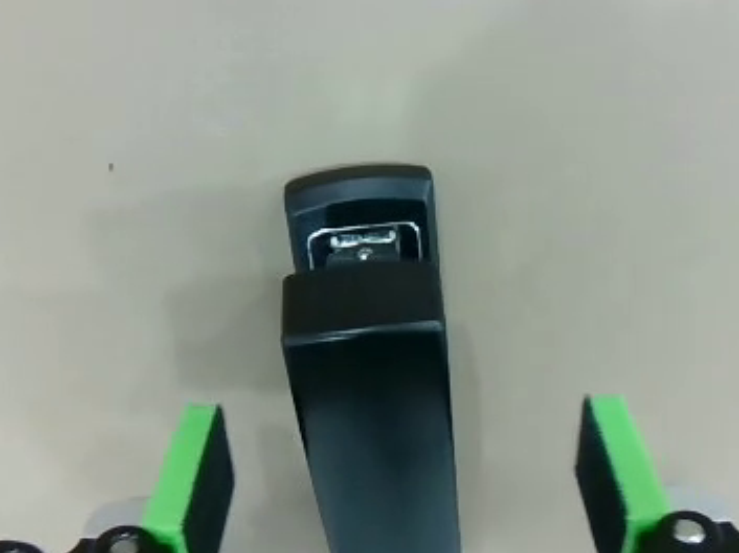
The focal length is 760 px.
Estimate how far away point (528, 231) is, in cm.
17.2
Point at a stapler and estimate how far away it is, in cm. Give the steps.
Location: (369, 428)
Edges: (296, 410), (451, 399)
Span in the image = sqrt((451 - 296)^2 + (410 - 399)^2) = 155 px
Actual span: about 2.6 cm
Depth = focal length * actual span / span in the image = 760 * 2.6 / 155 = 12.7 cm
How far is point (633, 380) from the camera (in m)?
0.187
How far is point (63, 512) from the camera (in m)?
0.197
